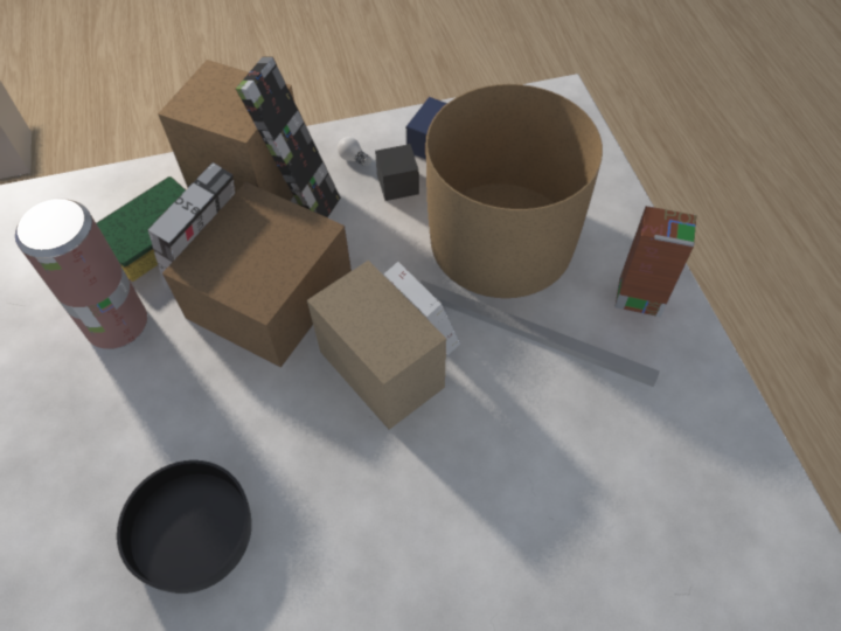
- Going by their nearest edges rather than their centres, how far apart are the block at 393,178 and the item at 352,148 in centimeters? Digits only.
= 1.1
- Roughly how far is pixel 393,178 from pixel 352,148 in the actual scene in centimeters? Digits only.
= 6.3
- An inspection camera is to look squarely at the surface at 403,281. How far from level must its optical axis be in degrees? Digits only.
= 74
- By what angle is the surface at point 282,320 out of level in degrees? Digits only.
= 90
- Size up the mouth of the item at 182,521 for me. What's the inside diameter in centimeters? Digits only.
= 8.6
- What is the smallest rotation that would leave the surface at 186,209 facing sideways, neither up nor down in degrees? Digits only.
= 79
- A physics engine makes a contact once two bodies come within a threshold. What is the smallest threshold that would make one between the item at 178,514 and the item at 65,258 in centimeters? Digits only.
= 12.8
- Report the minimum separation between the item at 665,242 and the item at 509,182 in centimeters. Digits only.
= 4.1
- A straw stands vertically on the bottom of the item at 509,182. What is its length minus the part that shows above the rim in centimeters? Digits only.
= 11.6
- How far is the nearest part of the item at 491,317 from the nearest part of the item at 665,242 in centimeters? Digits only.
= 4.9
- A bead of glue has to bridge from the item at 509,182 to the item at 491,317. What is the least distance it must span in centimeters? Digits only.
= 1.2
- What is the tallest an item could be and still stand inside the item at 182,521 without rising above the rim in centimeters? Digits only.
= 1.8
